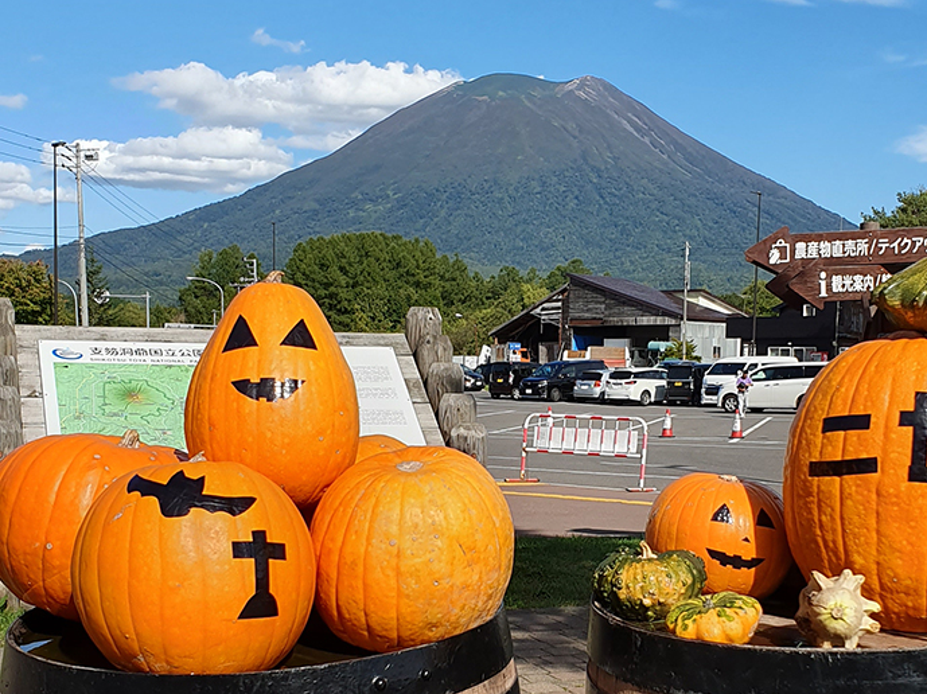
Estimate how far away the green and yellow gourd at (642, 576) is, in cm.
286.3
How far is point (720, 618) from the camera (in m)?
2.60
